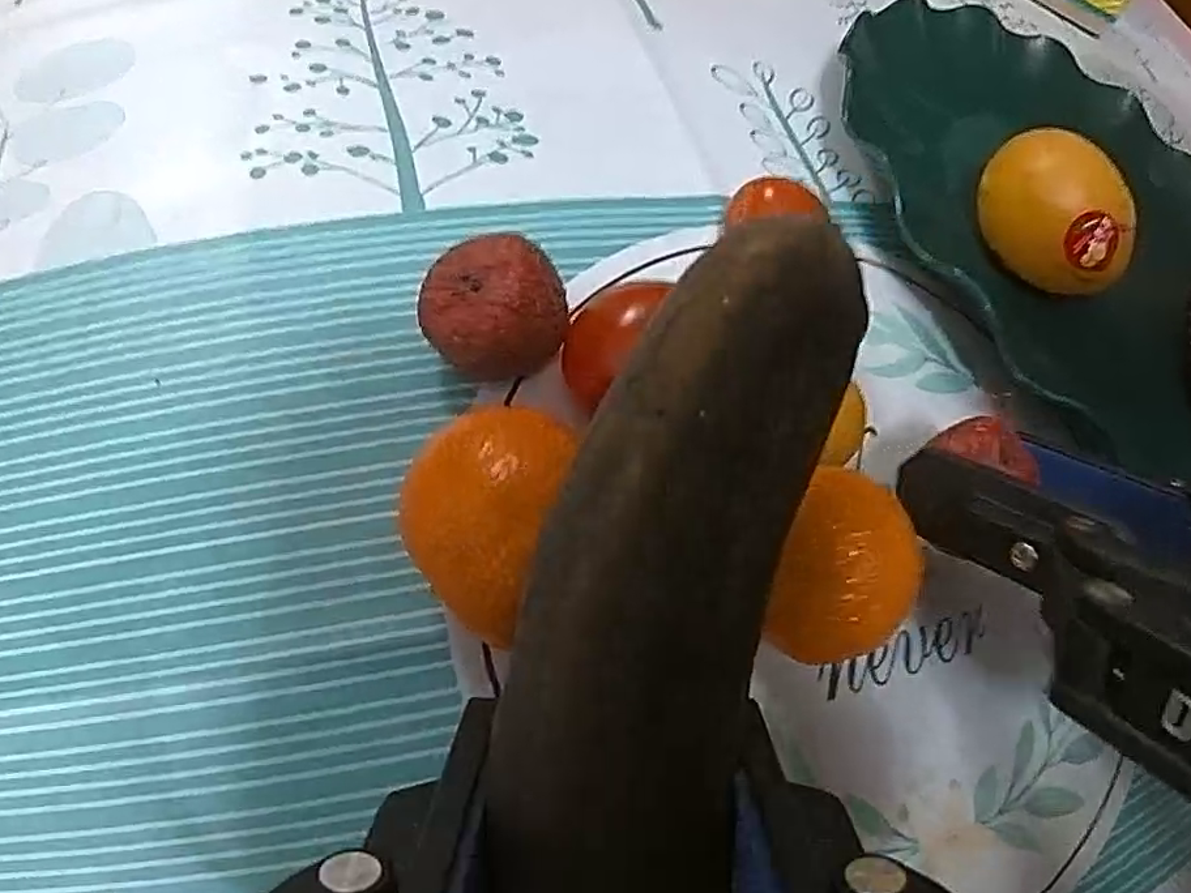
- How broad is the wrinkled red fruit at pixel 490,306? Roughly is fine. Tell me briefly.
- Around 0.03 m, I'd say.
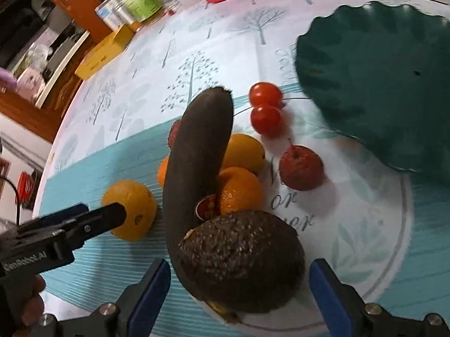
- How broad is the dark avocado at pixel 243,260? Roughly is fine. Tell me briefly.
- Around 0.06 m, I'd say.
